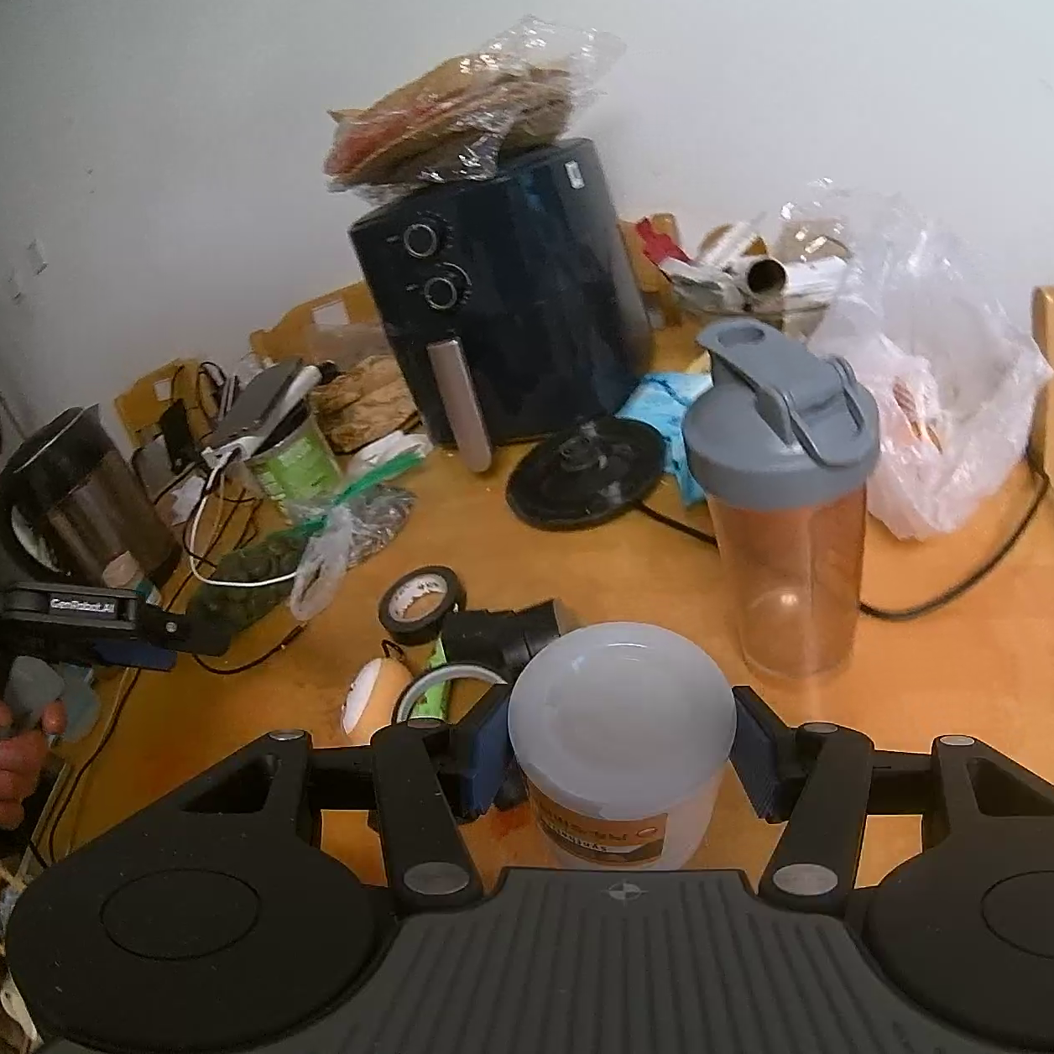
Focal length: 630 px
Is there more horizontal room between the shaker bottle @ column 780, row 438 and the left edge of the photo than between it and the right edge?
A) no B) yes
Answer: B
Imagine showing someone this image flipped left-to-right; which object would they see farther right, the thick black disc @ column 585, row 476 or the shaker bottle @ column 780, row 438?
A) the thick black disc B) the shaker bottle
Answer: A
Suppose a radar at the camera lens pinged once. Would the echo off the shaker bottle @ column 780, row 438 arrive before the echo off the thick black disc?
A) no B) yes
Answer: B
